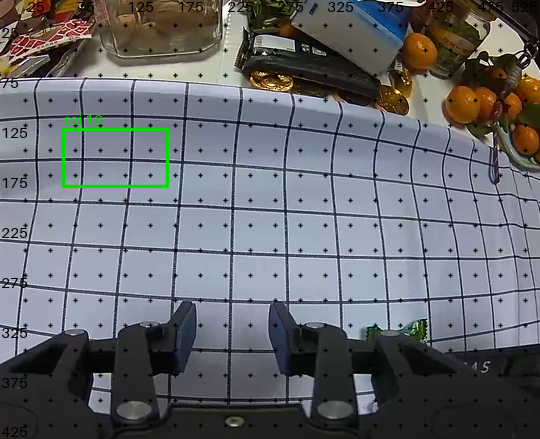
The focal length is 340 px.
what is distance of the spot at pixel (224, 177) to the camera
26.2 cm
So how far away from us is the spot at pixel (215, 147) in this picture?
25.8 cm
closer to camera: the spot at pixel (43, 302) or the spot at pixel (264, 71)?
the spot at pixel (43, 302)
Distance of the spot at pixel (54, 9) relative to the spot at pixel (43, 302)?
32.2 cm
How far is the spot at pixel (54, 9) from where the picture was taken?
27.6 cm
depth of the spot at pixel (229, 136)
25.6 cm
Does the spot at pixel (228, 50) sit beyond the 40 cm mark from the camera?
no
